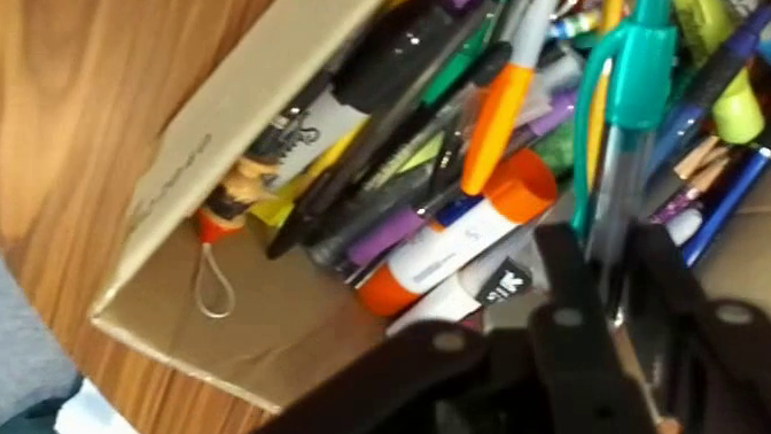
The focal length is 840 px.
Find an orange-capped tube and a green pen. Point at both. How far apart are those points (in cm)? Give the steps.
Orange-capped tube: at (446, 250), depth ≈ 36.9 cm
Green pen: at (643, 79), depth ≈ 15.0 cm
Offset in the image plane ≈ 5.8 cm
Depth offset = 36.9 - 15.0 = 21.9 cm
Straight-line distance = √(offset in the image plane² + depth offset²) = √(5.8² + 21.9²) = 22.7 cm
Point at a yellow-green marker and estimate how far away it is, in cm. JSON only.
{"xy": [700, 9], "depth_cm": 27.5}
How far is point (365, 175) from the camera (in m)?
0.35
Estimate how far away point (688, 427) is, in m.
0.13
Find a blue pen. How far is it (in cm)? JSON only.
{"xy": [731, 203], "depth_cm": 33.4}
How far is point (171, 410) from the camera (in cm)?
44.5
